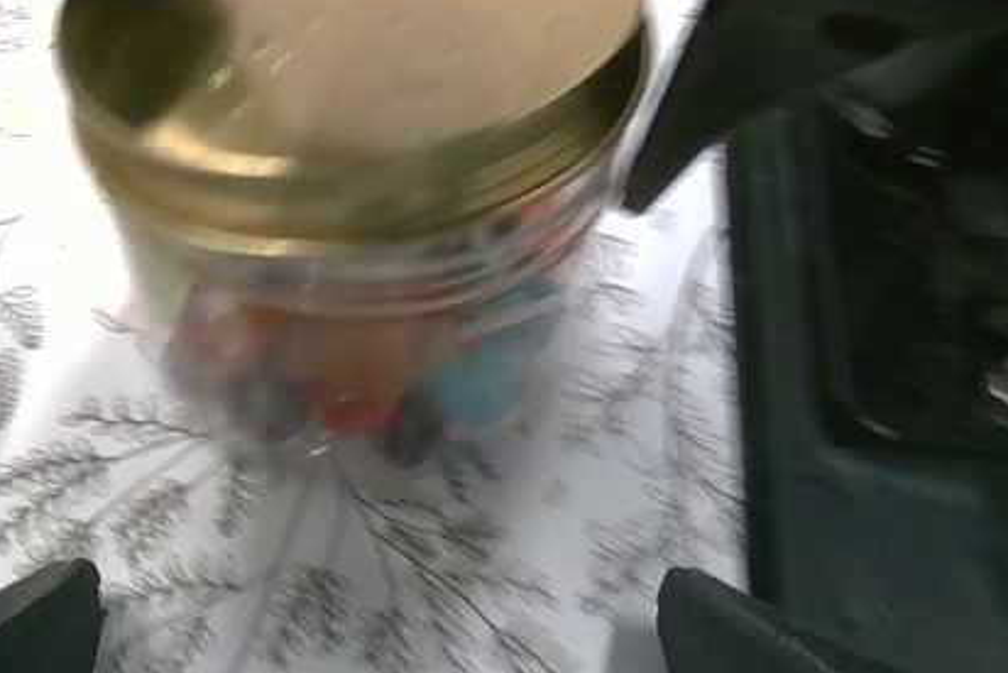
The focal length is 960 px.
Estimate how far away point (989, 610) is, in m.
0.17
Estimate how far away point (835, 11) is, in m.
0.08
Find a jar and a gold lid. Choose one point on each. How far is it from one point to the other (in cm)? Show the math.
Jar: pixel (358, 184), depth: about 11.3 cm
Gold lid: pixel (336, 47), depth: about 12.3 cm
Offset across the image: about 2.1 cm
Depth offset = 12.3 - 11.3 = 1.0 cm
Total distance = sqrt(offset across the image^2 + depth offset^2) = sqrt(2.1^2 + 1.0^2) = 2.3 cm
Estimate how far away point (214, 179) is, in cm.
11.6
